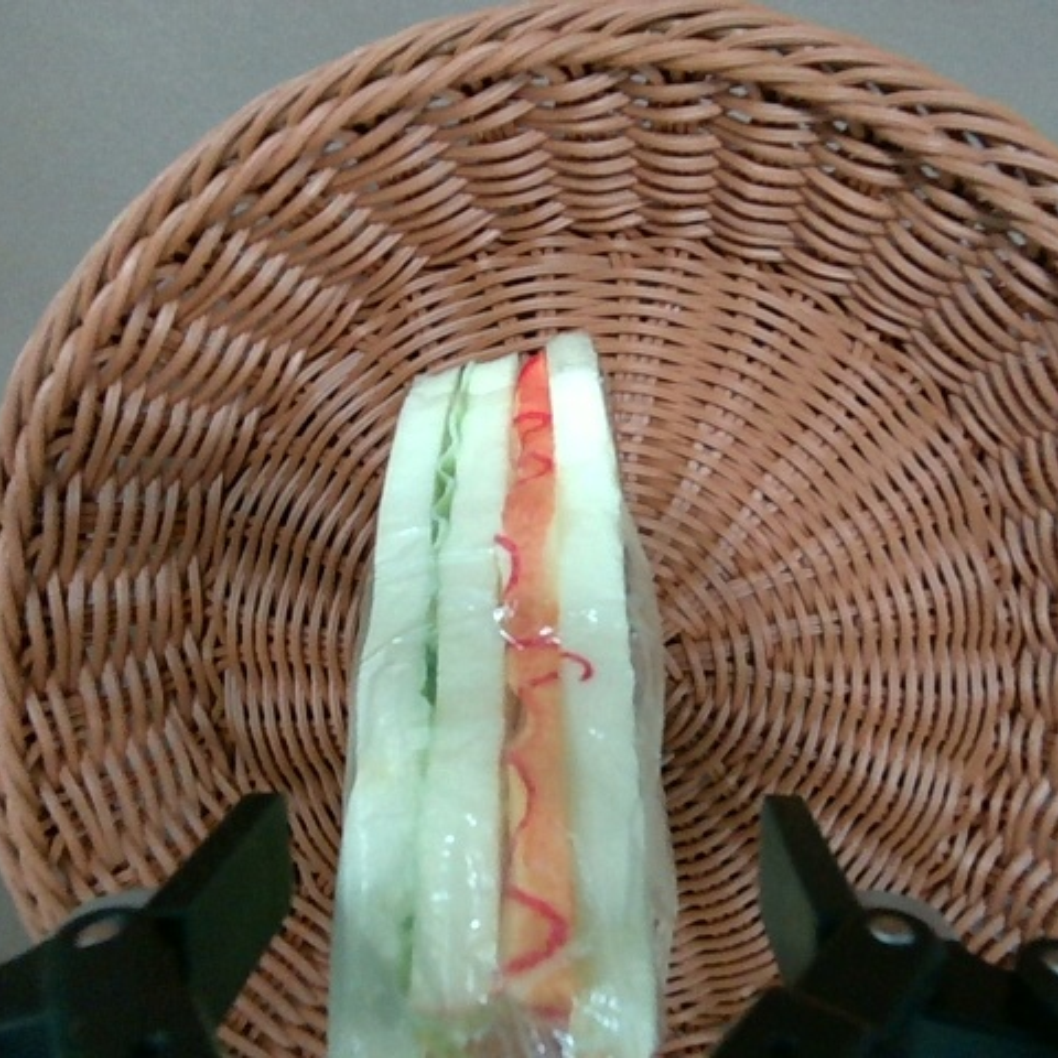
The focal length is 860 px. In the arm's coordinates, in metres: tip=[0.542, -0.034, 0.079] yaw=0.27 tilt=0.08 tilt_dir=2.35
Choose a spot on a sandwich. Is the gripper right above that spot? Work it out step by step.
Sandwich: at (512, 728)
Spot straight below the gripper: (531, 814)
Gap right in the image ≈ -0.001 m
Gap up in the image ≈ 0.024 m
Image right, in the arm's axes = (cos(yaw), sin(yaw)) = (cos(0.27), sin(0.27)) = (0.964, 0.267)
Image up, in the arm's axes = (-sin(yaw), cos(yaw)) = (-0.267, 0.964)
Move = gap right × image right + gap up × image up = -0.001 × (0.964, 0.267) + 0.024 × (-0.267, 0.964) = (-0.007, 0.023) m
New position = tip + move = (0.542, -0.034) + (-0.007, 0.023) = (0.535, -0.011) m
Distance to move = √((-0.007)² + 0.023²) = 0.024 m
Lined up (within 0.02 m)? 0.024 ≥ 0.02, so no
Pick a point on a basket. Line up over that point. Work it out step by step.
Basket: at (942, 530)
Spot straight below the gripper: (531, 814)
Gap right in the image ≈ 0.099 m
Gap up in the image ≈ 0.048 m
Image right, in the arm's axes = (cos(yaw), sin(yaw)) = (cos(0.27), sin(0.27)) = (0.964, 0.267)
Image up, in the arm's axes = (-sin(yaw), cos(yaw)) = (-0.267, 0.964)
Move = gap right × image right + gap up × image up = 0.099 × (0.964, 0.267) + 0.048 × (-0.267, 0.964) = (0.083, 0.073) m
New position = tip + move = (0.542, -0.034) + (0.083, 0.073) = (0.625, 0.039) m
Distance to move = √(0.083² + 0.073²) = 0.111 m
Lined up before moving (within 0.02 m)? 0.111 ≥ 0.02, so no
